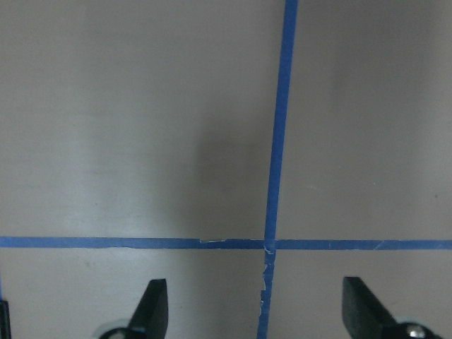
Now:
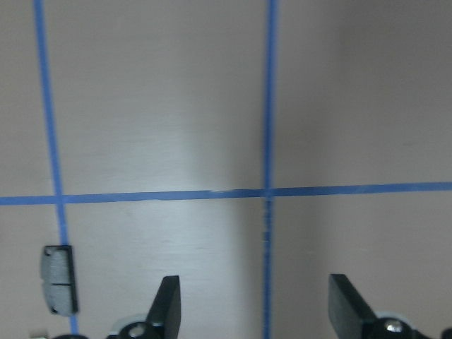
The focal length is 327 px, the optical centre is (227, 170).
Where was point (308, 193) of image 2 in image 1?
[319, 246]
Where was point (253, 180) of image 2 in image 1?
[252, 229]
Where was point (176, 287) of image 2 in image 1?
on the gripper
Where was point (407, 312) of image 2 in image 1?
out of view
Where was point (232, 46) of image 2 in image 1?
[241, 58]
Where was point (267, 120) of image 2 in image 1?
[277, 156]
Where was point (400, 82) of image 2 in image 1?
[442, 122]
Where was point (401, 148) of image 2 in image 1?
[432, 200]
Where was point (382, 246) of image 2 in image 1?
[395, 309]
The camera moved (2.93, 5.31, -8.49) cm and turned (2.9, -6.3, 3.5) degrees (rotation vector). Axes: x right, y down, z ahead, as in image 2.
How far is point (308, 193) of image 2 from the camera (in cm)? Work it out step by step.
Match in image 1: (319, 246)
Lens distortion: small
Corrected for the turn = (319, 246) rotated by (-2.9, 6.3, -3.5) degrees = (366, 260)
Parallax in y = 260 - 193 = 67 px
Pixels from centre = 260 - 170 = 90 px
Depth = (focal length · move down - pixels from centre · move ahead) / parallax = (327 · 5.31 - 90 · (-8.49)) / 67 = (1736.37 - (-764.1)) / 67 = 2500.47 / 67 = 37.3 cm
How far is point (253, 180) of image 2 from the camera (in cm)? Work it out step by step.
Match in image 1: (252, 229)
Lens distortion: small
Corrected for the turn = (252, 229) rotated by (-2.9, 6.3, -3.5) degrees = (293, 245)
Parallax in y = 245 - 180 = 65 px
Pixels from centre = 245 - 170 = 75 px
Depth = (focal length · move down - pixels from centre · move ahead) / parallax = (327 · 5.31 - 75 · (-8.49)) / 65 = (1736.37 - (-636.75)) / 65 = 2373.12 / 65 = 36.5 cm
